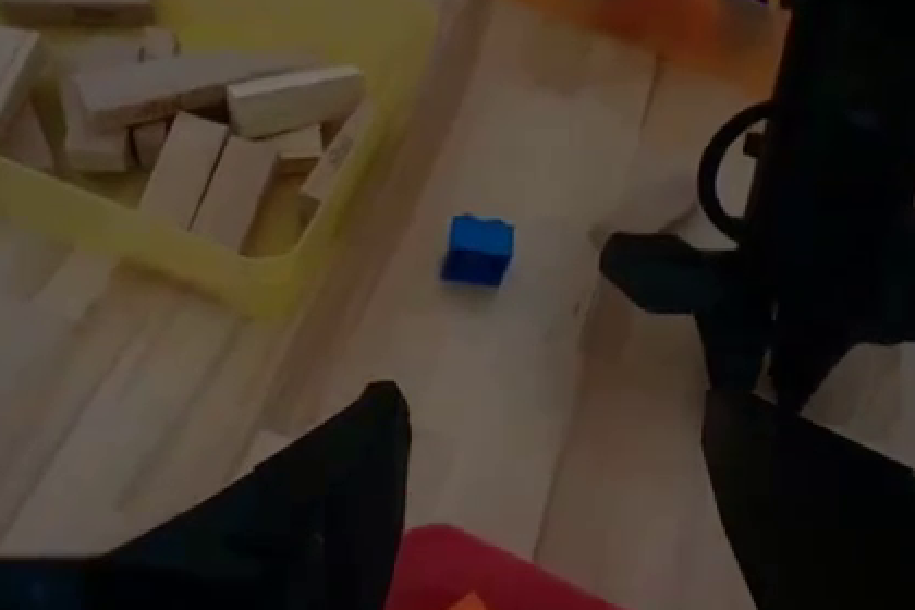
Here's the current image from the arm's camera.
Q: Please report the left/right offset of the small blue brick @ <482, 238> from the gripper. Measure in centimetres. Just the number. Use signs: + is right.
A: -2.2
Q: Ignoring left-right and up-down, how far ahead of the fingers along the tool axis is the small blue brick @ <482, 238>, in centimetres? Just the number.
A: 24.4
